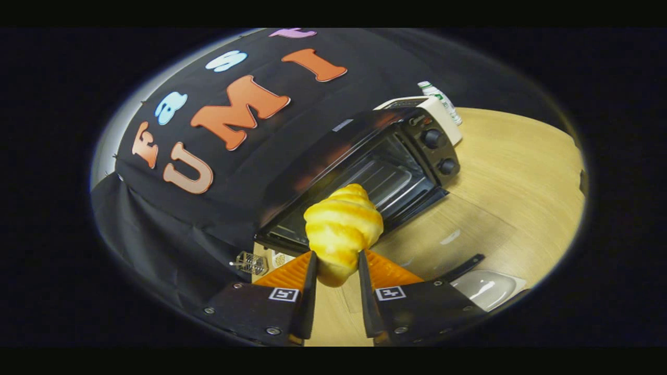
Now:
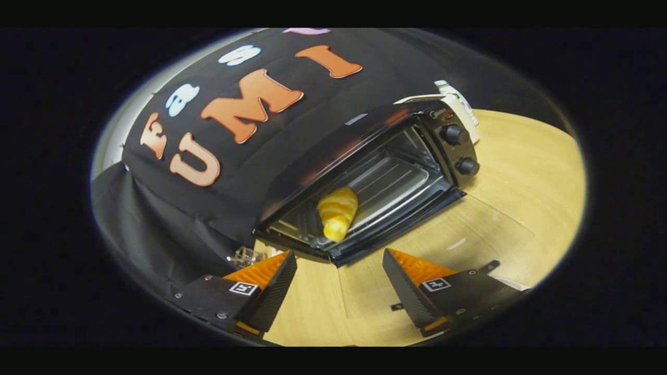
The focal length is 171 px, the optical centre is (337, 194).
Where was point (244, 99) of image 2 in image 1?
[232, 106]
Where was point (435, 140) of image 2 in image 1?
[415, 145]
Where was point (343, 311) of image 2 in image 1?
[344, 306]
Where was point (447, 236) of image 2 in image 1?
[434, 231]
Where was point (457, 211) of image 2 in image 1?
[442, 208]
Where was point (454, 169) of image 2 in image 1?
[436, 170]
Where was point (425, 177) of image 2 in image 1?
[408, 178]
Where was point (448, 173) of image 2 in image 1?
[430, 174]
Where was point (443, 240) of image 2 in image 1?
[430, 236]
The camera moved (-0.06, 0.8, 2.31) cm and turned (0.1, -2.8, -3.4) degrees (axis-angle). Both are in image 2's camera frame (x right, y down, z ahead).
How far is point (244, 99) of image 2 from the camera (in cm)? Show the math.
In image 1: (232, 106)
Lens distortion: too large to triangulate
Depth ≈ 51.7 cm
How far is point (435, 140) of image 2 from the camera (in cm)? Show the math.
In image 1: (415, 145)
Lens distortion: too large to triangulate
Depth ≈ 17.6 cm
